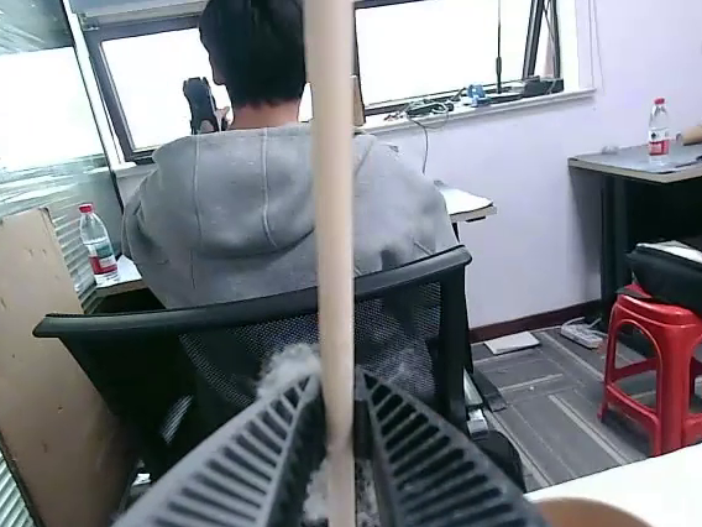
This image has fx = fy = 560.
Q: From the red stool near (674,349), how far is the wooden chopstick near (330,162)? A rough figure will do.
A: The straight-line distance between the red stool near (674,349) and the wooden chopstick near (330,162) is 141 cm.
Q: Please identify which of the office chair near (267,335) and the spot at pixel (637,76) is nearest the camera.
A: Comparing the office chair near (267,335) with the spot at pixel (637,76), the nearer to the camera is the office chair near (267,335).
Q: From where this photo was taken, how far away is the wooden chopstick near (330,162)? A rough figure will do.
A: The estimated depth of the wooden chopstick near (330,162) from the camera is 11 cm.
